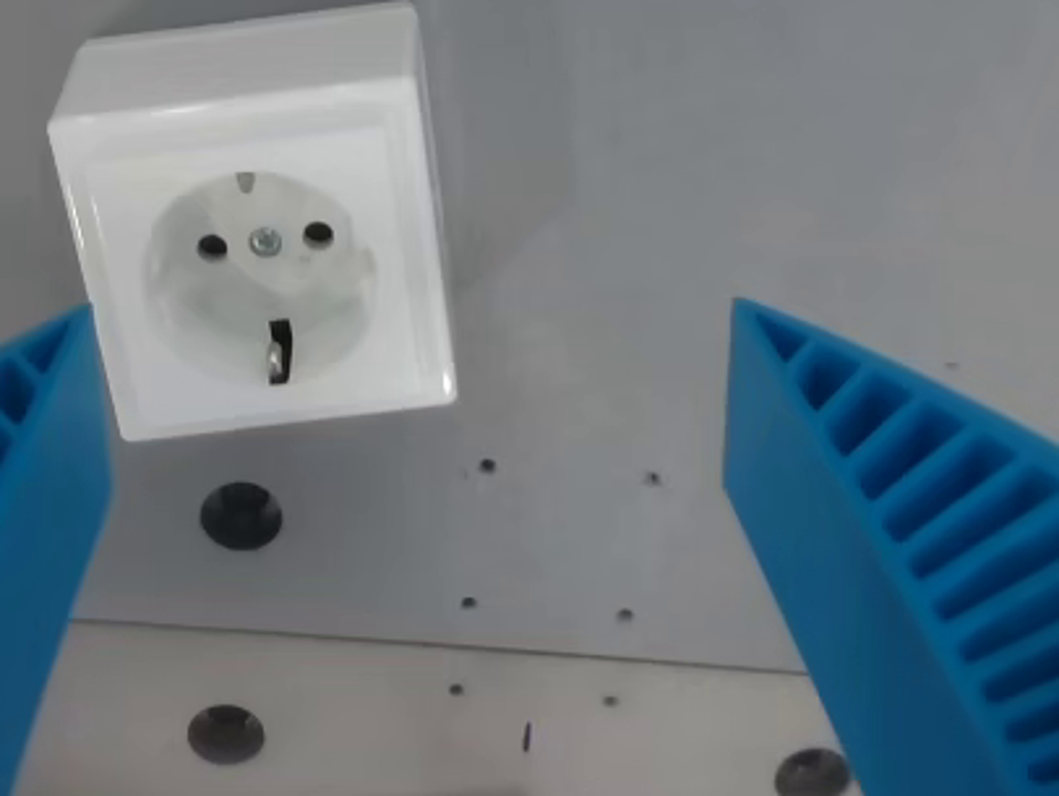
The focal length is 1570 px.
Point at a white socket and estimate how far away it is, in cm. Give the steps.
Location: (249, 178)
Opposite edges: (227, 26), (274, 420)
Size in pixels = √((274 - 227)² + (420 - 26)²) = 397 px
Real size ≈ 7.3 cm
Depth = focal length × real size / size in pixels = 1570 × 7.3 / 397 = 28.9 cm
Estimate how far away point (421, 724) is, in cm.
37.2
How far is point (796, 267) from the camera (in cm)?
32.2
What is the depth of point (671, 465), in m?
0.343
